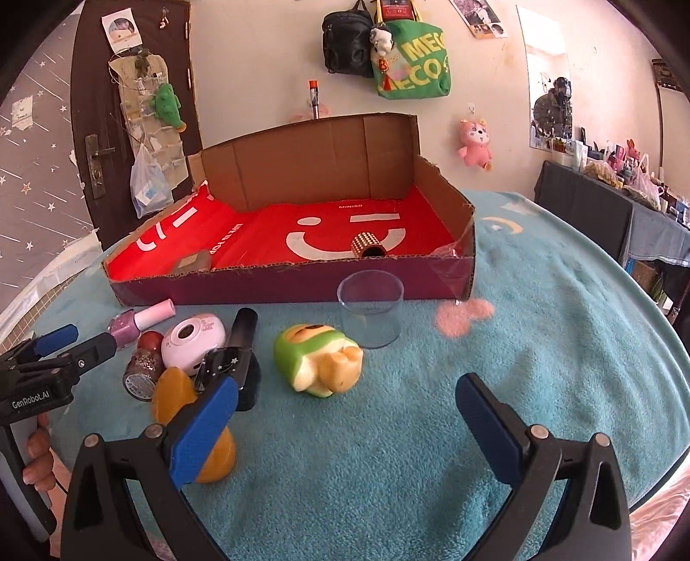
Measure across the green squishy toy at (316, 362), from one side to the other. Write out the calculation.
Real span ≈ 3.5 cm
Edges: (309, 393), (325, 326)
Apparent span = √((325 - 309)² + (393 - 326)²) = 69 px
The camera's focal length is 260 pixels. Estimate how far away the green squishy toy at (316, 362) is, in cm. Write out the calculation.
Depth = focal length × real span / apparent span = 260 × 3.5 / 69 = 13.2 cm
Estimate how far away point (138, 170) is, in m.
0.73
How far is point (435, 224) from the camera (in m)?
0.25
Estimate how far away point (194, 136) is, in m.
1.07
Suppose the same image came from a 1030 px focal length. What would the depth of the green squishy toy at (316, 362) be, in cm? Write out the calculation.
Depth = focal length × real span / apparent span = 1030 × 3.5 / 69 = 52.2 cm
